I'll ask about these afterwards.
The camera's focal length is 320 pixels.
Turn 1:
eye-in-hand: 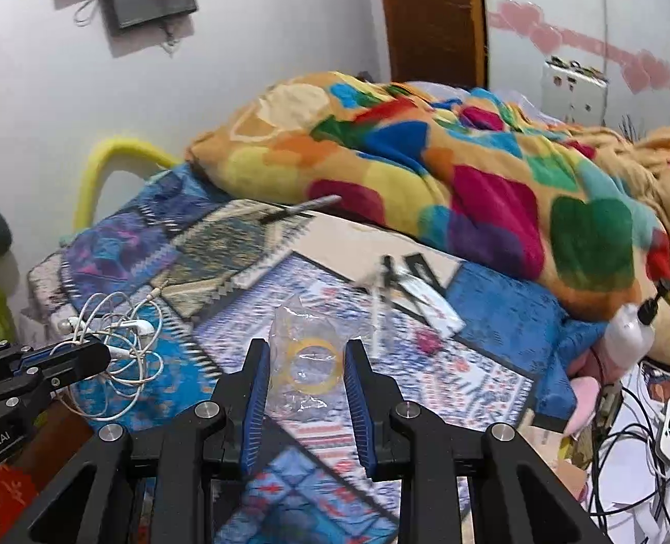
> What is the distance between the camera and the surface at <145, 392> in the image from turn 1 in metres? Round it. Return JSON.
{"value_m": 0.29}
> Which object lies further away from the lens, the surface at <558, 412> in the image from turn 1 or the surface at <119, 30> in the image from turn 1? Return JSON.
{"value": "surface at <119, 30> in the image from turn 1"}
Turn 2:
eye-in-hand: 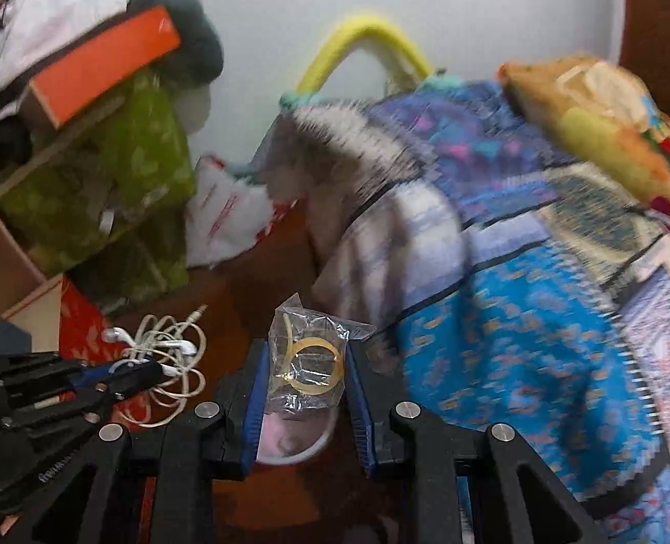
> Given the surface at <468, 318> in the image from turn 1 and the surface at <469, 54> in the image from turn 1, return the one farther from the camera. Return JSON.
{"value": "surface at <469, 54> in the image from turn 1"}
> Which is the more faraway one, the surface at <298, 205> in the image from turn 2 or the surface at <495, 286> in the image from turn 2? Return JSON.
{"value": "surface at <298, 205> in the image from turn 2"}
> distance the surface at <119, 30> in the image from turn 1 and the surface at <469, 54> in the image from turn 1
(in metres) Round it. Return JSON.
{"value_m": 2.32}
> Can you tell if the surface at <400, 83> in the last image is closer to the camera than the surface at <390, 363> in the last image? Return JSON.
{"value": false}
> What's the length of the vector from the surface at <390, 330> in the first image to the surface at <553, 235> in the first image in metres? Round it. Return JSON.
{"value_m": 0.27}
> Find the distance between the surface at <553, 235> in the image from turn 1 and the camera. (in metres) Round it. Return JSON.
{"value_m": 0.35}
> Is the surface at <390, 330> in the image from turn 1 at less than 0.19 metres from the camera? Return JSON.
{"value": false}
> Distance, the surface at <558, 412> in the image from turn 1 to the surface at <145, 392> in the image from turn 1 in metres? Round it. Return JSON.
{"value_m": 0.43}
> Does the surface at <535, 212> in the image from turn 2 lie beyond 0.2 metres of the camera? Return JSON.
{"value": true}
